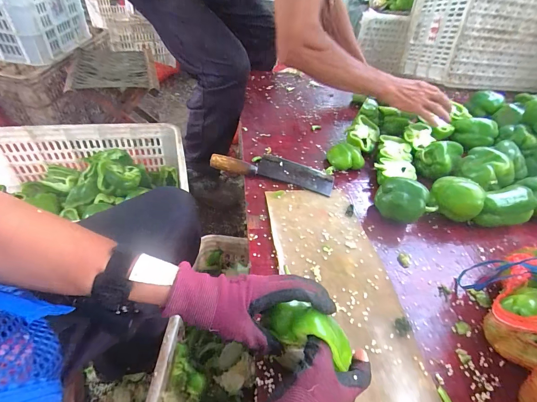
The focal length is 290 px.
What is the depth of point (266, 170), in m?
0.60
